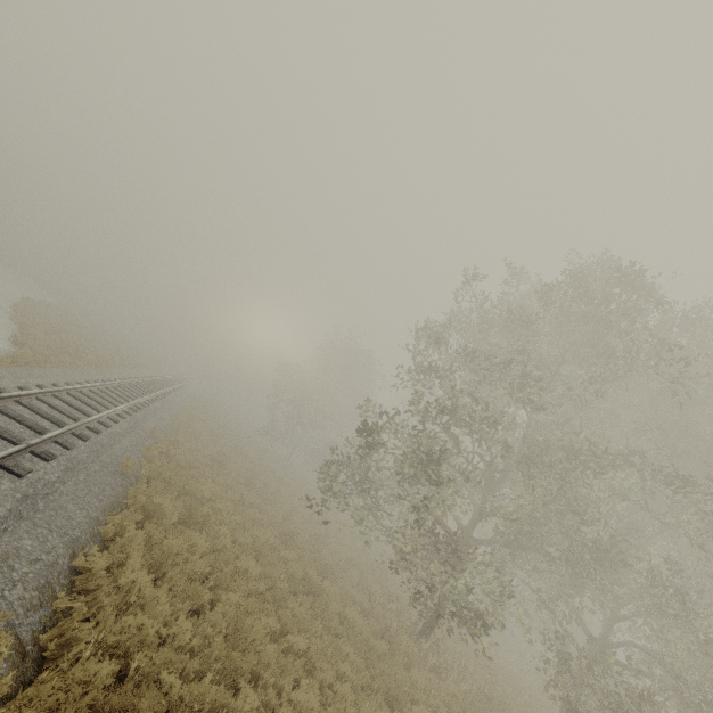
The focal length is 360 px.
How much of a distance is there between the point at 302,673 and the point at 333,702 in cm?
79

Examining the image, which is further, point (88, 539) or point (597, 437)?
point (597, 437)

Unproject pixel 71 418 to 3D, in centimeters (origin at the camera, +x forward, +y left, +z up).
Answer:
(1098, 862, -188)

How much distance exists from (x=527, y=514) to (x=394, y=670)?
706 cm

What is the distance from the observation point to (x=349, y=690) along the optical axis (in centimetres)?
743

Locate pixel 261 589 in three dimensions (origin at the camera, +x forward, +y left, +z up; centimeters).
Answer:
(944, 246, -603)

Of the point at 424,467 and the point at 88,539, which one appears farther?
the point at 424,467

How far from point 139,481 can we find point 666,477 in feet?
52.1

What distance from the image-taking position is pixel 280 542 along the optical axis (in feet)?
46.7

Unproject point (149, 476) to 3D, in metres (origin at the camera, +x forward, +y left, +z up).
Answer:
(12.01, 6.82, -3.97)

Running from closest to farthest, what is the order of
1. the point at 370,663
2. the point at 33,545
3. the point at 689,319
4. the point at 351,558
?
the point at 33,545 < the point at 370,663 < the point at 689,319 < the point at 351,558

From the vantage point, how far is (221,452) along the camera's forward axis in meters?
21.8

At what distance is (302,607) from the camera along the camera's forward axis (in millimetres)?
9968

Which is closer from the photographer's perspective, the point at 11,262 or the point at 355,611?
the point at 355,611

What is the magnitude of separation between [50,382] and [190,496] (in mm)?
6543

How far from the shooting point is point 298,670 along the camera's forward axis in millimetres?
7600

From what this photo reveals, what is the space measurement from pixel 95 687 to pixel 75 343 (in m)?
26.6

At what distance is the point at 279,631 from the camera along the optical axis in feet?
28.0

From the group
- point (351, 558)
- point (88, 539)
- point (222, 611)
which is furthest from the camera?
point (351, 558)

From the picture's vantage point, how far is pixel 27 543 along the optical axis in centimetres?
558
